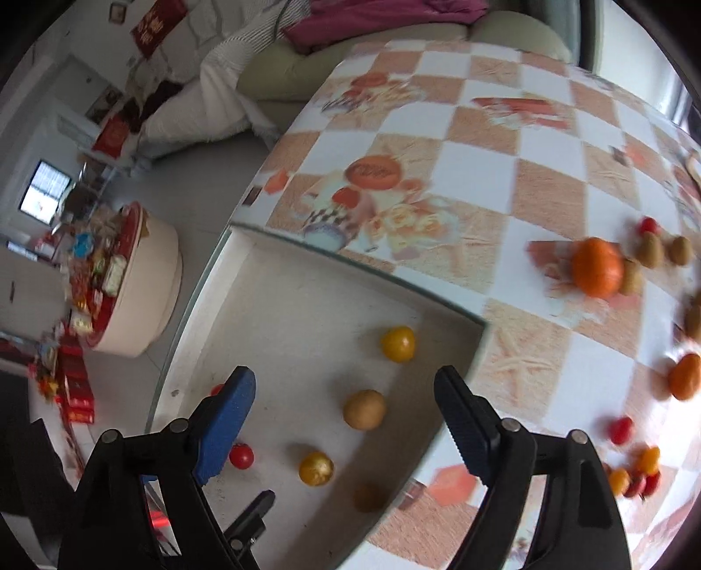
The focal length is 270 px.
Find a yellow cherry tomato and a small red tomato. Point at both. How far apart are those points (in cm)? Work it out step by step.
Yellow cherry tomato: at (400, 341), depth ≈ 15.2 cm
Small red tomato: at (242, 454), depth ≈ 16.3 cm
Difference across the image ≈ 13.8 cm
Depth difference = 16.3 − 15.2 = 1.1 cm
Distance = √(difference across the image² + depth difference²) = √(13.8² + 1.1²) = 13.8 cm
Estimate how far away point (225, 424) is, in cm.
8.0
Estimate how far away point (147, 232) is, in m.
0.921
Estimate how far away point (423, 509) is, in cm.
12.9
